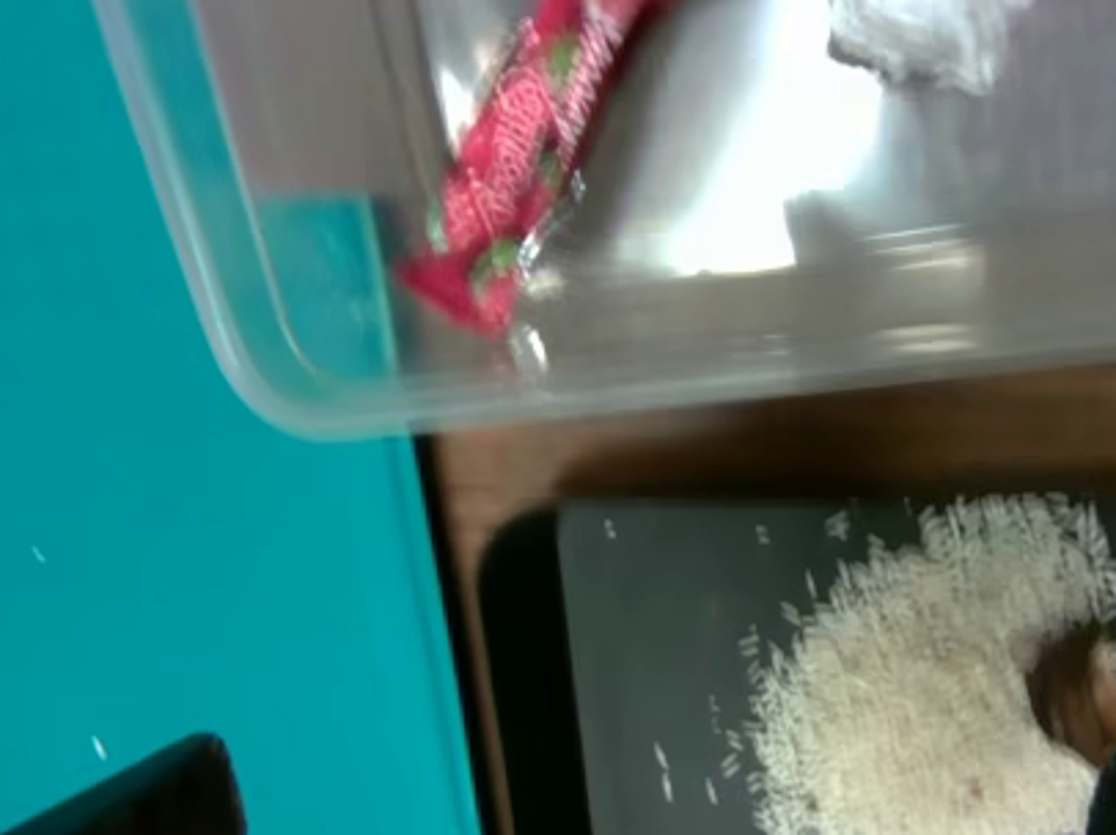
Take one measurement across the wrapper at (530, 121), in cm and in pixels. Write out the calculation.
Actual size: about 2.4 cm
Edge pixels: (487, 99), (579, 148)
Size in pixels = sqrt((579 - 487)^2 + (148 - 99)^2) = 104 px
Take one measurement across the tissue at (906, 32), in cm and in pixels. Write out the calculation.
Actual size: about 3.8 cm
Edge pixels: (831, 32), (1007, 32)
Size in pixels = 1007 - 831 = 176 px
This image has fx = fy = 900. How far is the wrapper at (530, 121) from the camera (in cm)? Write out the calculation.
Depth = focal length * actual size / size in pixels = 900 * 2.4 / 104 = 20.8 cm
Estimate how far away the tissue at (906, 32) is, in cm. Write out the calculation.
Depth = focal length * actual size / size in pixels = 900 * 3.8 / 176 = 19.4 cm
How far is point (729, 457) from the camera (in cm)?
25.8
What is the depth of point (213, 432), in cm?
28.5
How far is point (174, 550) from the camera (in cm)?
30.0
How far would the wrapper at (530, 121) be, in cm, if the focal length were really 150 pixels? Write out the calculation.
Depth = focal length * actual size / size in pixels = 150 * 2.4 / 104 = 3.5 cm
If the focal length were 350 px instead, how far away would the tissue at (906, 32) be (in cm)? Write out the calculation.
Depth = focal length * actual size / size in pixels = 350 * 3.8 / 176 = 7.6 cm
